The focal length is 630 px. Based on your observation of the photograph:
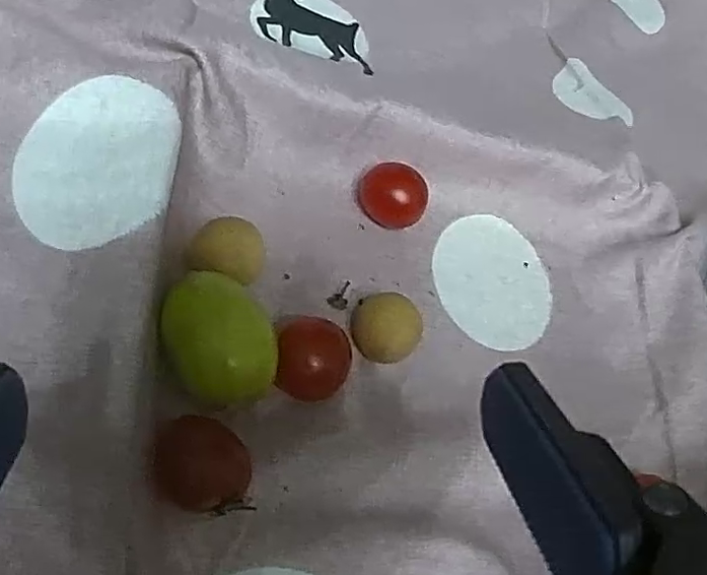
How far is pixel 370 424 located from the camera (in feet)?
0.730

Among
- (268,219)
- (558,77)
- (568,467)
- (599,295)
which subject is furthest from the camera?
(558,77)

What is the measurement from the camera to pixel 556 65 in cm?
39.2

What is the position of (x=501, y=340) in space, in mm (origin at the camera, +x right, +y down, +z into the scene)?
(65, 24, 269)

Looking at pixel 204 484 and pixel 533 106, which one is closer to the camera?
pixel 204 484

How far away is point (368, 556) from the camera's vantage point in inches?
7.78

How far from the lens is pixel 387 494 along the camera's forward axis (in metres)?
0.212

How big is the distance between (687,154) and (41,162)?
441 millimetres

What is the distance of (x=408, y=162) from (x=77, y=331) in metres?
0.165

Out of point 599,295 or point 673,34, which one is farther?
point 673,34

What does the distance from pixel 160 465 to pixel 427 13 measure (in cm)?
31.5

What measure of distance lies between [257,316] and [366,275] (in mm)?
73

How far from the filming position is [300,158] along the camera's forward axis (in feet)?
0.853

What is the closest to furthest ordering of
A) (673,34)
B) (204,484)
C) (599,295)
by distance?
1. (204,484)
2. (599,295)
3. (673,34)

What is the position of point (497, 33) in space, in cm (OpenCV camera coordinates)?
(10.0, -16.5, 38.5)

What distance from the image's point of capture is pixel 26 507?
0.472 feet

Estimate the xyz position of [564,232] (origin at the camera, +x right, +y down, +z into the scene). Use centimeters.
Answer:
(11.1, -2.6, 31.4)

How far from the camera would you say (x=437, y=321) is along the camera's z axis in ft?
0.852

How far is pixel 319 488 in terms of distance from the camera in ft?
0.665

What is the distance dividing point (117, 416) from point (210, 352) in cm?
3.5

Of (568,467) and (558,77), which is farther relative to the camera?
(558,77)

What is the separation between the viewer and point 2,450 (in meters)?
0.092

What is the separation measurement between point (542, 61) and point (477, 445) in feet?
0.895
